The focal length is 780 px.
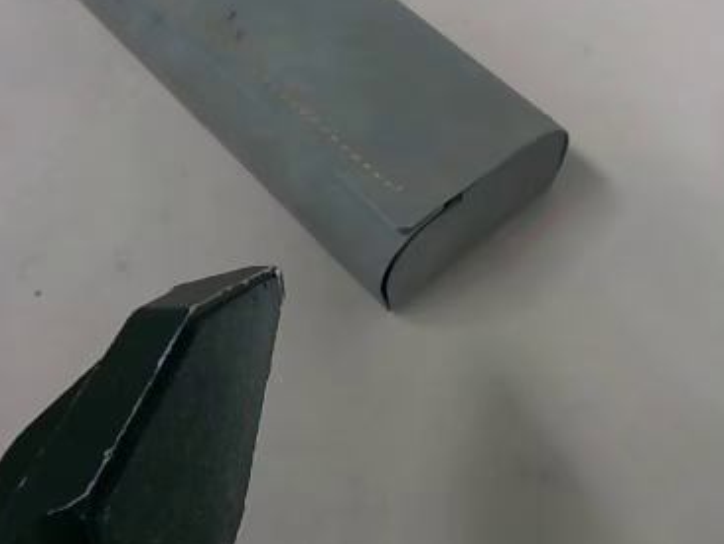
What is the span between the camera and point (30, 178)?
16.1cm

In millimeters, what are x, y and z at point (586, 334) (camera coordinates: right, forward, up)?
(42, 141, -11)

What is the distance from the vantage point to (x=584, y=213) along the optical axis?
6.13 inches

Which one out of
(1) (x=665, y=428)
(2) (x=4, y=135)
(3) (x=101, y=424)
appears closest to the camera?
(3) (x=101, y=424)

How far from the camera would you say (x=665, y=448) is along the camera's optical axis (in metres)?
0.128

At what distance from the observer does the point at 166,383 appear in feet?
0.232

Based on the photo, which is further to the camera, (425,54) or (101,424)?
(425,54)

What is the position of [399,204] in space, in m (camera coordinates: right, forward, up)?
(0.006, 0.126, 0.011)

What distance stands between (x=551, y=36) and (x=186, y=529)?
146 millimetres

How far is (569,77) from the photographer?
174 millimetres

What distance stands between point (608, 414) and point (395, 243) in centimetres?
4.8

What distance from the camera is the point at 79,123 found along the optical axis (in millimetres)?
168

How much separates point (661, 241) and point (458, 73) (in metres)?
0.053

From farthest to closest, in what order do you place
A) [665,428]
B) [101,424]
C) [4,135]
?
[4,135] → [665,428] → [101,424]

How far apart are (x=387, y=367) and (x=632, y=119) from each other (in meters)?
0.082

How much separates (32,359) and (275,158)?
0.054m

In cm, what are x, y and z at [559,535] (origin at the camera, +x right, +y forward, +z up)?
(3.1, 12.1, -4.1)

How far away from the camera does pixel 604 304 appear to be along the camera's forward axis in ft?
0.474

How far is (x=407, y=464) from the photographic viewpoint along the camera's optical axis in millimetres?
127

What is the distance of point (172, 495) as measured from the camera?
0.236 ft

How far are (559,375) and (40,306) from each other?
0.306ft

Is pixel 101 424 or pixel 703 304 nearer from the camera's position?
pixel 101 424
